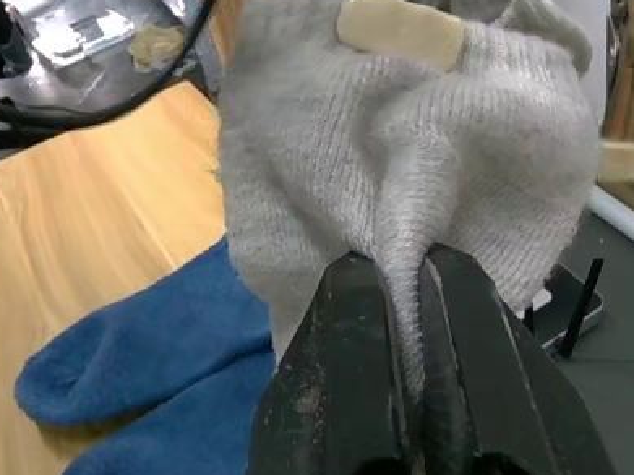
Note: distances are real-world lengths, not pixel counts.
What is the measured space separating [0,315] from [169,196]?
0.13 m

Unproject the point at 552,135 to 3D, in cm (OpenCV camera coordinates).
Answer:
(3.9, -1.7, 10.1)

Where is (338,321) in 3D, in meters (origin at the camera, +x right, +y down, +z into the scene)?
(0.003, 0.010, 0.075)

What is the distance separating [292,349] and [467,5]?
0.07 m

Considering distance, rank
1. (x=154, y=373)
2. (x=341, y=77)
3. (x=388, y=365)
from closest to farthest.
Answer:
(x=388, y=365), (x=341, y=77), (x=154, y=373)

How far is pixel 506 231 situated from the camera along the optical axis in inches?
4.16

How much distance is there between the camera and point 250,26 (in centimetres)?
11.7

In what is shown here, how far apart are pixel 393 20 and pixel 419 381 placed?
59 mm

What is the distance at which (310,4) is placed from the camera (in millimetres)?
111

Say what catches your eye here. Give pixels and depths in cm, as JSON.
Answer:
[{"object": "metal clip", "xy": [401, 28], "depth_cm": 10.3}]

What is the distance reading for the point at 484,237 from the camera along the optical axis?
104 mm

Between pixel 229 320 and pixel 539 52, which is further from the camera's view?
pixel 229 320

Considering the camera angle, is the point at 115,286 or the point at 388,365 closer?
the point at 388,365

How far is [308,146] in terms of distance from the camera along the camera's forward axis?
10.4 cm

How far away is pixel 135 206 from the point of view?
461 millimetres

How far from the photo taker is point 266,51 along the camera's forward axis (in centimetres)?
11.6

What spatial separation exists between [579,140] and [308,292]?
5.4 cm

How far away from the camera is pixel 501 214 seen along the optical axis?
0.10 metres
